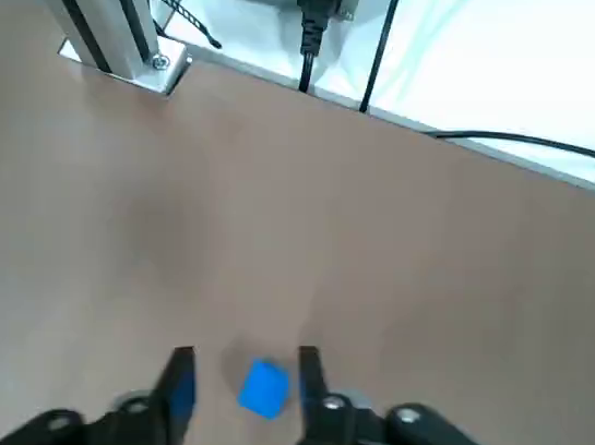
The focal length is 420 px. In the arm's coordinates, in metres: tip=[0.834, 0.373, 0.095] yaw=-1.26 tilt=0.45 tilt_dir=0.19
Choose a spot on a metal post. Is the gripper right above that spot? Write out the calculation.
Metal post: at (106, 19)
Going straight down, the gripper lands at: (249, 363)
Error right in the image ≈ -0.076 m
Error up in the image ≈ 0.172 m
Image right, in the arm's axes = (cos(yaw), sin(yaw)) = (cos(-1.26), sin(-1.26)) = (0.306, -0.952)
Image up, in the arm's axes = (-sin(yaw), cos(yaw)) = (0.952, 0.306)
Move = error right × image right + error up × image up = -0.076 × (0.306, -0.952) + 0.172 × (0.952, 0.306) = (0.140, 0.125) m
New position = tip + move = (0.834, 0.373) + (0.140, 0.125) = (0.974, 0.498) m
Length of the move = √(0.140² + 0.125²) = 0.188 m
Lined up (within 0.02 m)? 0.188 ≥ 0.02, so no
